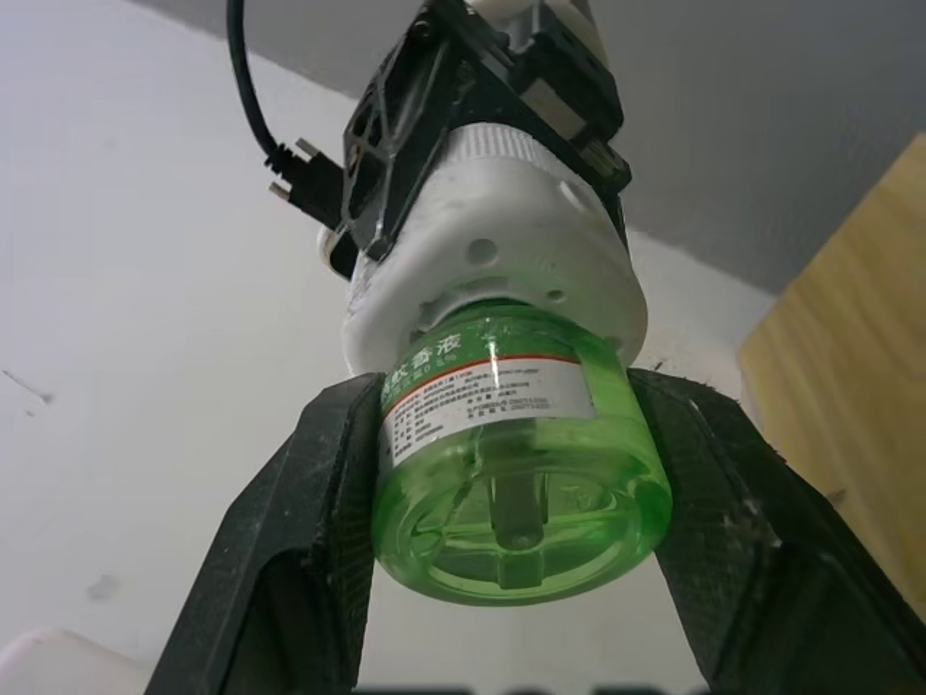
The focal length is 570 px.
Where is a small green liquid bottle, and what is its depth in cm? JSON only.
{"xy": [525, 493], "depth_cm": 7.1}
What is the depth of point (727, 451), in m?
0.067
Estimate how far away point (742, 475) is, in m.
0.064
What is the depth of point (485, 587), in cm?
8.5
